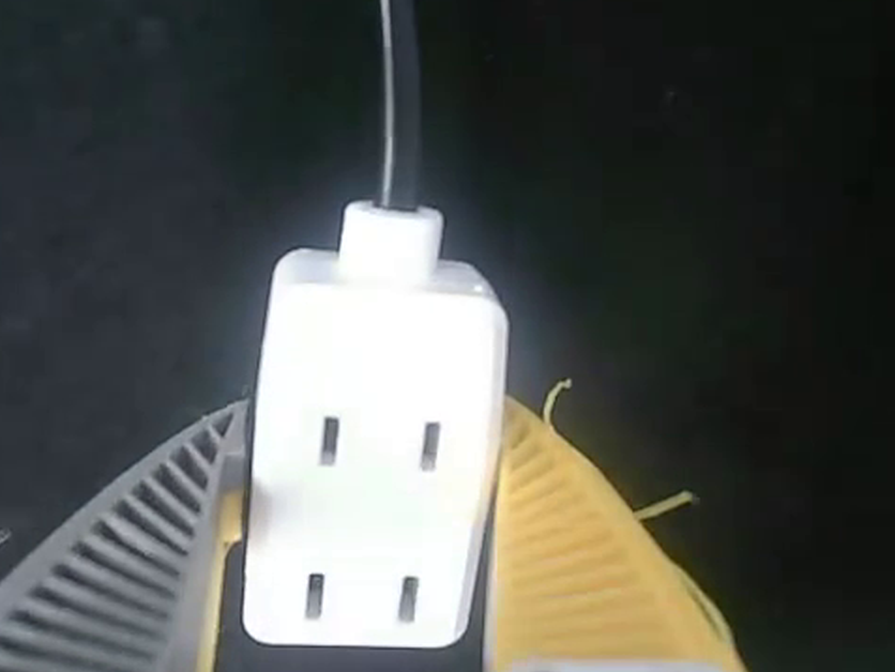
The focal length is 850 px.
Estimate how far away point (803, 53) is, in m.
0.126
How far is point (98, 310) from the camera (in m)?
0.139
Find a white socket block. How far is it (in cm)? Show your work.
Location: (381, 368)
Edge pixels: (363, 645), (391, 212)
Size in the image = sqrt((391 - 363)^2 + (645 - 212)^2) = 434 px
True size ≈ 5.8 cm
Distance = focal length * true size / size in the image = 850 * 5.8 / 434 = 11.4 cm
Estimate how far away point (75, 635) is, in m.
0.083
